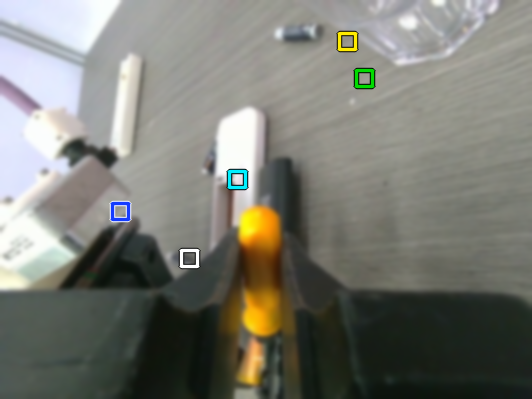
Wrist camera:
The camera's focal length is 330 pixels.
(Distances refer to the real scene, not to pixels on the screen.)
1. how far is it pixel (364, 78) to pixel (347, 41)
Approximately 3.3 centimetres.
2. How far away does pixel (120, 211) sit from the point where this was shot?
Approximately 45.7 centimetres.
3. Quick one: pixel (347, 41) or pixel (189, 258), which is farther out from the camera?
Pixel (189, 258).
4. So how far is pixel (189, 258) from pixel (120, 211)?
Approximately 20.3 centimetres.
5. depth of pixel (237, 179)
Approximately 23.6 centimetres.
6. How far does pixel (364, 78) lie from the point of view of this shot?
Approximately 19.5 centimetres.
